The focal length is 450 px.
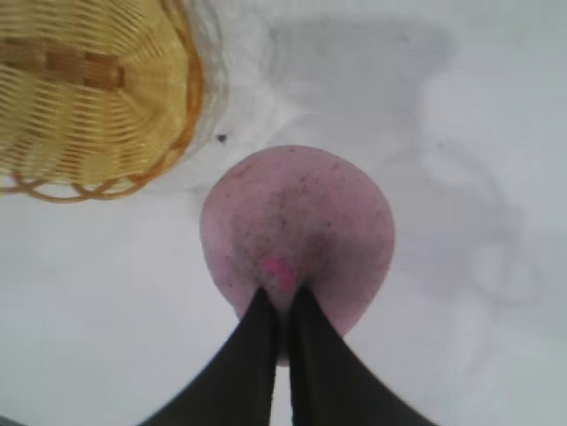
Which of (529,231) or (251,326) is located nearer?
(251,326)

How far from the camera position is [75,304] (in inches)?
11.12

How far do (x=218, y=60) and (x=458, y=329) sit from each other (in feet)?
0.627

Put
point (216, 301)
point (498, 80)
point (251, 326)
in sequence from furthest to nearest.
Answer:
1. point (216, 301)
2. point (498, 80)
3. point (251, 326)

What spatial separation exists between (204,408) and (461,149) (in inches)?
7.67

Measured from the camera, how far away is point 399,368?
0.842 ft

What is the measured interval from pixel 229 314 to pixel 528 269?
0.164 metres

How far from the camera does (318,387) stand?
76 mm

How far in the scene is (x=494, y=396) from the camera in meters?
0.251

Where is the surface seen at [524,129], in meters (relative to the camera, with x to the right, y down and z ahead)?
(0.114, -0.036, 0.220)

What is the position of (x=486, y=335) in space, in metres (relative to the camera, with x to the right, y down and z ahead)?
(0.107, 0.070, 0.244)

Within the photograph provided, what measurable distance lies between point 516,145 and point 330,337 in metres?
0.173

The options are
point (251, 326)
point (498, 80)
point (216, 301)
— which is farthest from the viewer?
point (216, 301)

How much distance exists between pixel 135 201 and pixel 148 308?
0.217 ft

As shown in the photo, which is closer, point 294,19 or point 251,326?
point 251,326

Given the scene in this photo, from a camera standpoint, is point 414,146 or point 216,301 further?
point 216,301

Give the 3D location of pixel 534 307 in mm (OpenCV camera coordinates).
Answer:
(128, 54, 237)

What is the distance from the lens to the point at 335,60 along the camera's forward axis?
0.227m

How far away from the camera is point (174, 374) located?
282 millimetres

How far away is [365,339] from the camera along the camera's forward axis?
0.256m

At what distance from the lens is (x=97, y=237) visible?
0.270 m

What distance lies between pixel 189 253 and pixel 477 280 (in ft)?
0.519

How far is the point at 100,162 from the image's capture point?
0.233m
